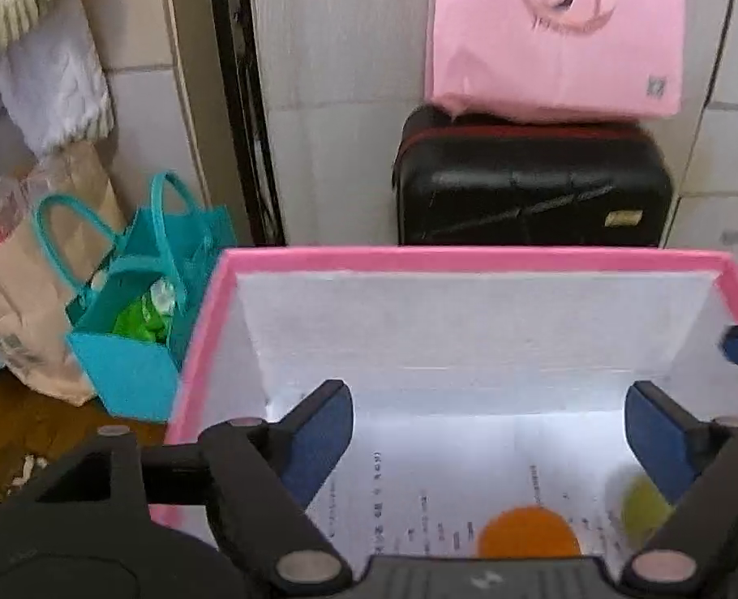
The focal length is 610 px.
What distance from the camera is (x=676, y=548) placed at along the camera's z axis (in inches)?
2.33

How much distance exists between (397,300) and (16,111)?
88.4cm

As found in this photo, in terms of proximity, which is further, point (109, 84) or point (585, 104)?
point (109, 84)

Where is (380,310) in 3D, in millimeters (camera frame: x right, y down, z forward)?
(5, 4, 242)

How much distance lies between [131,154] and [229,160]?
197 mm

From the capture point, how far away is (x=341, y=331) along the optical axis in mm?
251

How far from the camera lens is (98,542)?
6.5cm

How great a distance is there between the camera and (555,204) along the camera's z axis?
0.695 m

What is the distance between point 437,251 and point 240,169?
50.9cm

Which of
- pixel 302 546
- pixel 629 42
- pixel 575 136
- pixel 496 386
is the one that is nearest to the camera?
pixel 302 546

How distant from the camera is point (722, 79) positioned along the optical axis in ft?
2.608

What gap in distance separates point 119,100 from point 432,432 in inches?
36.11

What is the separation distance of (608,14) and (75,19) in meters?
0.788

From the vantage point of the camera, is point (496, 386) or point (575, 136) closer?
point (496, 386)

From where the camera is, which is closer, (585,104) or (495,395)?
(495,395)

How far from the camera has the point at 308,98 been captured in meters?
0.844

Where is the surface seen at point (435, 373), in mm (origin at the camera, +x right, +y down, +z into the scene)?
(29, 33, 269)

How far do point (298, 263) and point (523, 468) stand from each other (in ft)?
0.466

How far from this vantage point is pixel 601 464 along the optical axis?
269mm

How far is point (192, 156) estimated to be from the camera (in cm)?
104.3

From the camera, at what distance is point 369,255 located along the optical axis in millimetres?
224

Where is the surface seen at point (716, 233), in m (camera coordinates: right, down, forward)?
(0.669, -0.122, 1.031)

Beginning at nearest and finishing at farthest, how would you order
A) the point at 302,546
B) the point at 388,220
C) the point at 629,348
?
the point at 302,546 → the point at 629,348 → the point at 388,220
